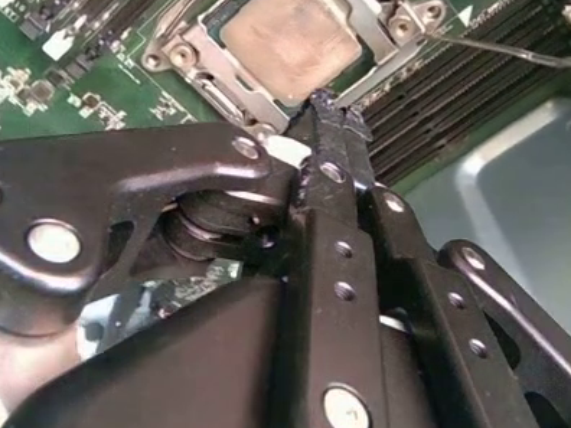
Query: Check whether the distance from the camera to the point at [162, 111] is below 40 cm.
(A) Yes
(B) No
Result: (A) Yes
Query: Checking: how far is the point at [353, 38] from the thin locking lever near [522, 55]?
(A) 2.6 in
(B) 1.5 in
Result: (A) 2.6 in
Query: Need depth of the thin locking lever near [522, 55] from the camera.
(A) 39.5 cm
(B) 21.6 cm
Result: (B) 21.6 cm
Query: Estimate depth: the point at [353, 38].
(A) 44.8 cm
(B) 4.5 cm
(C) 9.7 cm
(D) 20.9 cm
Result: (D) 20.9 cm
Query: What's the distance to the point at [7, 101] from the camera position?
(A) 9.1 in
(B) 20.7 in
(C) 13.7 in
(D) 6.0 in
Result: (A) 9.1 in
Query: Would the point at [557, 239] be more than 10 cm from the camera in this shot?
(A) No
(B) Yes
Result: (B) Yes
